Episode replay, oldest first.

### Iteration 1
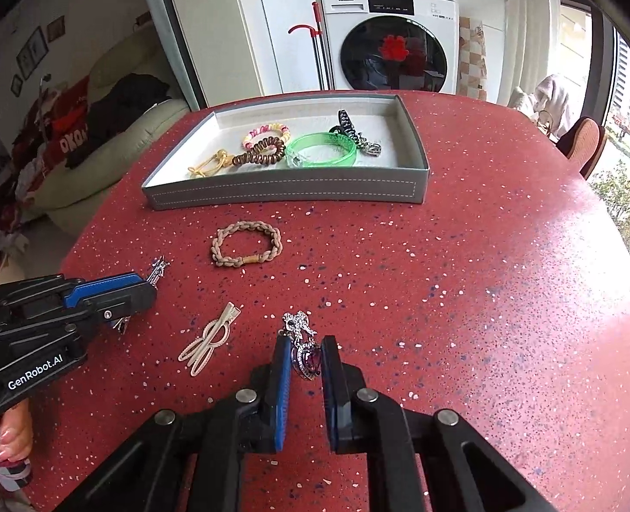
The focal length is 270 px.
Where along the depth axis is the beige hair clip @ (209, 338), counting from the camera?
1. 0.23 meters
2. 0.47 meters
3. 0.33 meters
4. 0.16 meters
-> 4
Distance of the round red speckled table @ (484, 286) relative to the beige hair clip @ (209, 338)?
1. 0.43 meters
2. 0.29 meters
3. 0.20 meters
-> 3

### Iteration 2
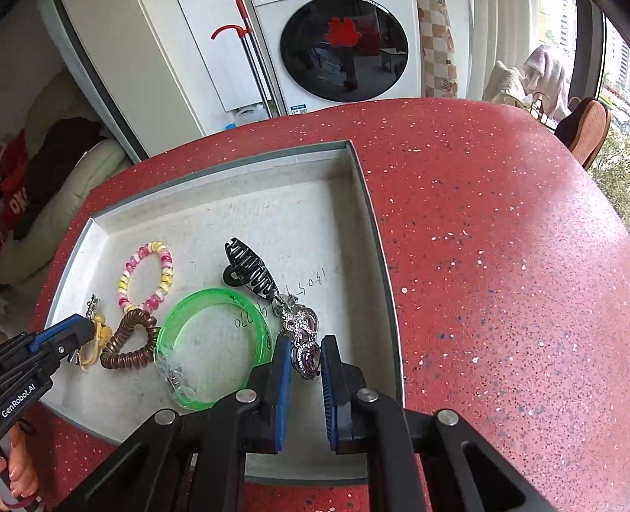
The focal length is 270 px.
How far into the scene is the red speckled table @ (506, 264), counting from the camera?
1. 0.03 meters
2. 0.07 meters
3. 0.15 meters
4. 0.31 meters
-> 3
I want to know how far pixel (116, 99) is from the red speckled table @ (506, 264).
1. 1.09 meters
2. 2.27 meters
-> 1

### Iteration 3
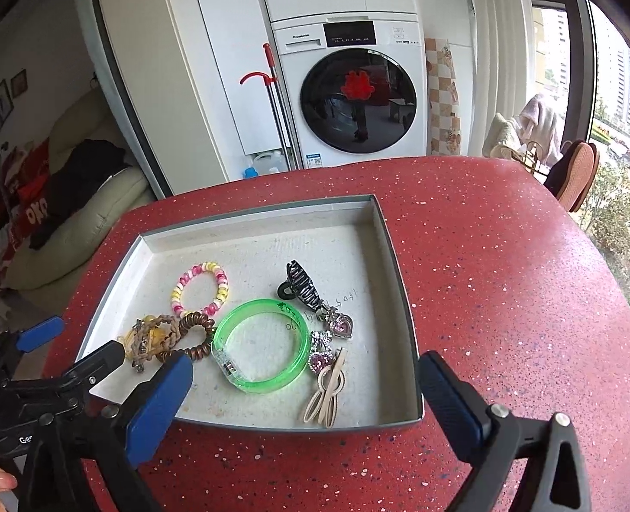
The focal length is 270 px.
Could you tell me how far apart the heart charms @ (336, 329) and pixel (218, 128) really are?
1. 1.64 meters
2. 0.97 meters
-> 2
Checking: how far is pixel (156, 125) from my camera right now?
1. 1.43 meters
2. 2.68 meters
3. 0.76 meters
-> 3

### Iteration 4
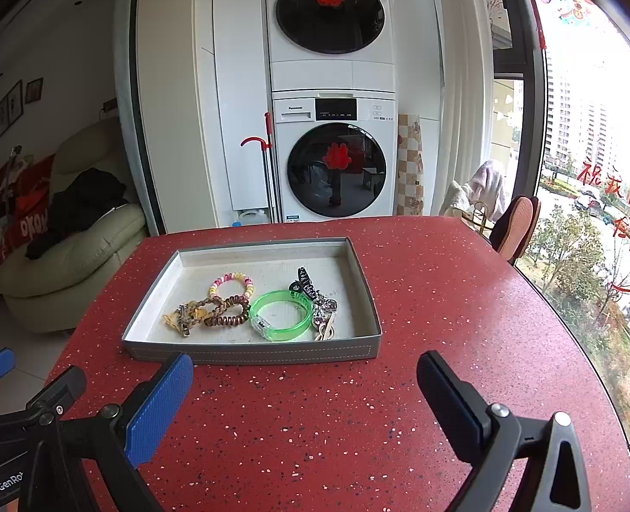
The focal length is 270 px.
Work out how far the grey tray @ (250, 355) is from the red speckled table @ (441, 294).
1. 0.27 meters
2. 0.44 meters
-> 1
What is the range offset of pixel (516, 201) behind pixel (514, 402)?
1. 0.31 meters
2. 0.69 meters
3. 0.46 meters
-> 3
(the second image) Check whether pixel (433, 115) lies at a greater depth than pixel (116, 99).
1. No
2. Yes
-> 1
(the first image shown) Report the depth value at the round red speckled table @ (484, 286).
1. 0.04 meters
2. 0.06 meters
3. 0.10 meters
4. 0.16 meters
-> 4
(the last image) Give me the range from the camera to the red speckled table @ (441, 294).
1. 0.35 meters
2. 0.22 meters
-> 1
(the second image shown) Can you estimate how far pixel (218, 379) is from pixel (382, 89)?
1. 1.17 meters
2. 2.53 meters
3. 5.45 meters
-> 1
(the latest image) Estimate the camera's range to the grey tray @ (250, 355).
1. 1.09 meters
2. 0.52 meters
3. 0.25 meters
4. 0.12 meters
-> 3
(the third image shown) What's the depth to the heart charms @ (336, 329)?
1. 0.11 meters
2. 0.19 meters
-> 2
